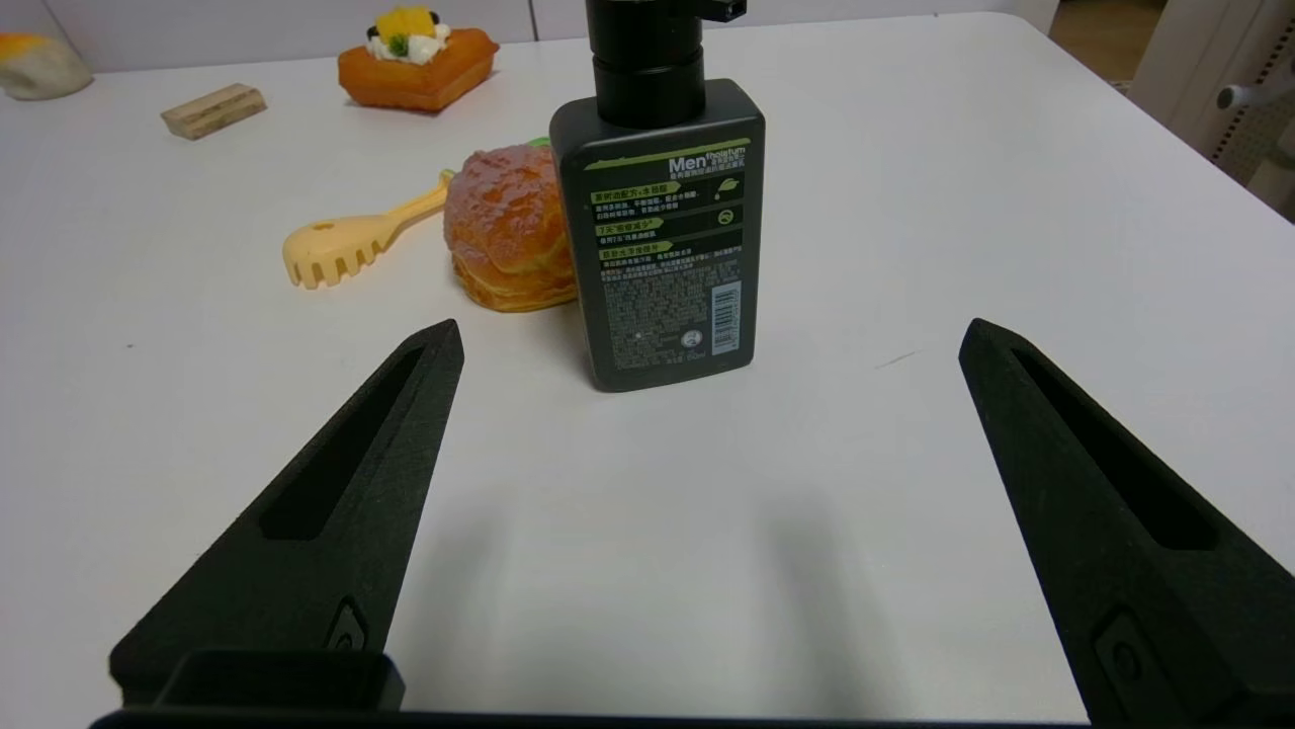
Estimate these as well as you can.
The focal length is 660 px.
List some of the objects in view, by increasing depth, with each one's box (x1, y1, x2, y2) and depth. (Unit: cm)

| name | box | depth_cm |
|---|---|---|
| black pump bottle | [550, 0, 765, 392] | 20.2 |
| round bread bun | [444, 145, 576, 312] | 26.9 |
| yellow plastic fork | [283, 170, 454, 290] | 32.1 |
| small wooden block | [161, 83, 267, 140] | 46.9 |

